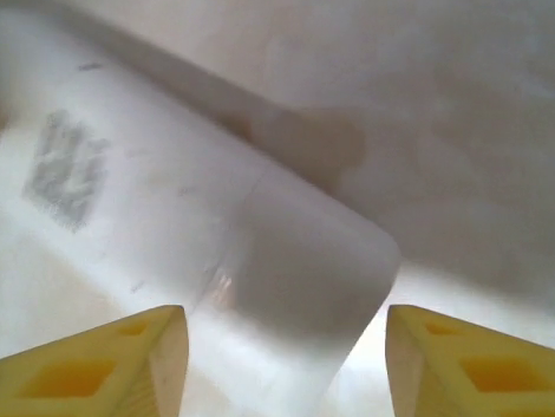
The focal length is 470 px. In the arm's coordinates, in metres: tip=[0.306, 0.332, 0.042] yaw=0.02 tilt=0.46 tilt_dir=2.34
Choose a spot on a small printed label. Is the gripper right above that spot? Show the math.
Small printed label: pixel (66, 177)
Going straight down, the gripper lands at: (300, 307)
Gap right in the picture ≈ -0.065 m
Gap up in the picture ≈ 0.025 m
Picture right, in the arm's axes = (cos(yaw), sin(yaw)) = (cos(0.02), sin(0.02)) = (1.000, 0.020)
Picture up, in the arm's axes = (-sin(yaw), cos(yaw)) = (-0.020, 1.000)
Move = gap right × picture right + gap up × picture up = -0.065 × (1.000, 0.020) + 0.025 × (-0.020, 1.000) = (-0.066, 0.024) m
New position = tip + move = (0.306, 0.332) + (-0.066, 0.024) = (0.240, 0.356) m
Length of the move = √((-0.066)² + 0.024²) = 0.070 m
Lined up (within 0.02 m)? 0.070 ≥ 0.02, so no
